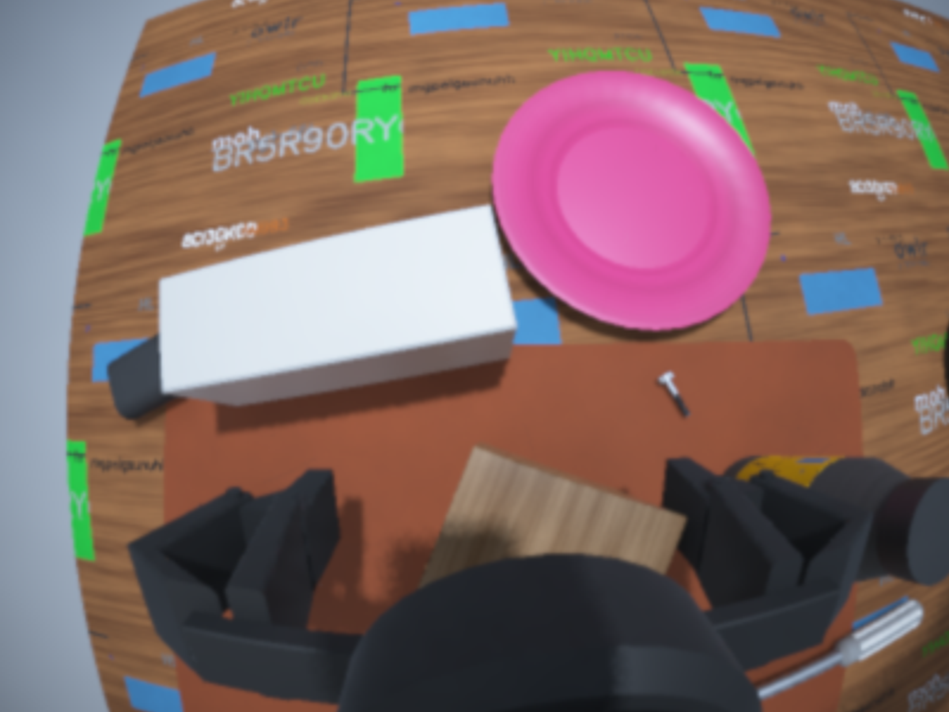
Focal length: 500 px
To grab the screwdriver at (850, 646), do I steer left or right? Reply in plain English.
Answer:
Right, no doubt.
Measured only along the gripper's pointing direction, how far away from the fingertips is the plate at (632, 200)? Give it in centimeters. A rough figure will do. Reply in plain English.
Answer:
Around 10 centimetres to go.
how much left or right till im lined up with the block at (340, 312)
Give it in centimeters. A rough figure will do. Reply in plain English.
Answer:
5 centimetres left.
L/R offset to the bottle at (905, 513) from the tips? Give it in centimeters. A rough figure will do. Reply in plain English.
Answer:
I'd say 10 centimetres right.
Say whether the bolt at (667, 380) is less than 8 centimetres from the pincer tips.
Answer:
no
